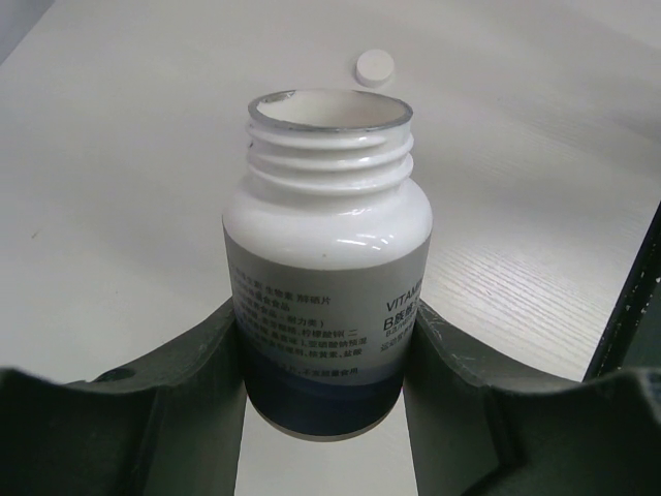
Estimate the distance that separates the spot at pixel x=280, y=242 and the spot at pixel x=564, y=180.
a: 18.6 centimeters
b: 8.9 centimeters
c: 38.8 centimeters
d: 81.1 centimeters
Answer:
c
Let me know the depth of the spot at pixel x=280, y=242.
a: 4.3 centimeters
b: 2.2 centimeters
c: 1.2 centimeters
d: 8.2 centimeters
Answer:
d
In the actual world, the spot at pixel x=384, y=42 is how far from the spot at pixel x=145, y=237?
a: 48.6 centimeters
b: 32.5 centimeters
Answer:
b
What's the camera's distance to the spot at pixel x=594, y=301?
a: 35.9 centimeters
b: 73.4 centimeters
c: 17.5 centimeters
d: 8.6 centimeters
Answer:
a
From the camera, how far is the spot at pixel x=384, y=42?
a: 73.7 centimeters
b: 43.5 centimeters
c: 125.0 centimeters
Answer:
b
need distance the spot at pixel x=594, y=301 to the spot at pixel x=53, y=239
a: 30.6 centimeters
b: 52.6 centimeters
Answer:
b
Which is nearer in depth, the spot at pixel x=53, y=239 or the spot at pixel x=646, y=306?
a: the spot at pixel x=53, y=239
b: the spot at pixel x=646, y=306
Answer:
b
